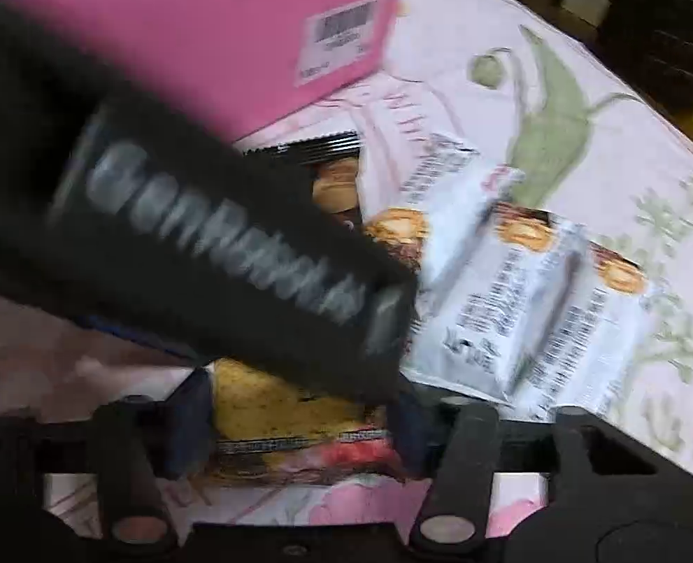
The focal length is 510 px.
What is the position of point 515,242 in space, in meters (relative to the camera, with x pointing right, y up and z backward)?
(0.065, 0.015, -0.193)

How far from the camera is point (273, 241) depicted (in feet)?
0.197

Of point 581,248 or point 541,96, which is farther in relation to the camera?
point 541,96

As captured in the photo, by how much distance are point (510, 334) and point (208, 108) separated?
5.62 inches

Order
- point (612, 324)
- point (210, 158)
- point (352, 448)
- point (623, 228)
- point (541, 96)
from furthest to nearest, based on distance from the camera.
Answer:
1. point (541, 96)
2. point (623, 228)
3. point (612, 324)
4. point (352, 448)
5. point (210, 158)

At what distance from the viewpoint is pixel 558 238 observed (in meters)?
0.195

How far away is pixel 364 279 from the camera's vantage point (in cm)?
7.2

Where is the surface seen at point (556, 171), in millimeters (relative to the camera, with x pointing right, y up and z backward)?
(113, 57, -260)

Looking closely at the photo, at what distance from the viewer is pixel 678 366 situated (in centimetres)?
20.5

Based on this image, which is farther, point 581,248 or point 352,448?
point 581,248

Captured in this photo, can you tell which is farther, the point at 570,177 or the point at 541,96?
the point at 541,96

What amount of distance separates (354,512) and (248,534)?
0.340 feet

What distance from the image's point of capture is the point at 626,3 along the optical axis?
1128 millimetres

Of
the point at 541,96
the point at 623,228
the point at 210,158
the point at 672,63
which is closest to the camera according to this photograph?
the point at 210,158

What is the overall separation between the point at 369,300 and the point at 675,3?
4.860ft

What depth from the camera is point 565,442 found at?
0.272 feet

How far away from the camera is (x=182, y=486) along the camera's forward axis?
146 mm

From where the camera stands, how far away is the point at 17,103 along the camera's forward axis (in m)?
0.038

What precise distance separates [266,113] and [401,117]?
7.2 centimetres

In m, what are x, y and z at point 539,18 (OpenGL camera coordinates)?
(0.171, 0.221, -0.384)

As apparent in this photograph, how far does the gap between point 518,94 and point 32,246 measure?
308 millimetres

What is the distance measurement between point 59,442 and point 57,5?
0.374 feet

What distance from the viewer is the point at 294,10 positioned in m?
0.189
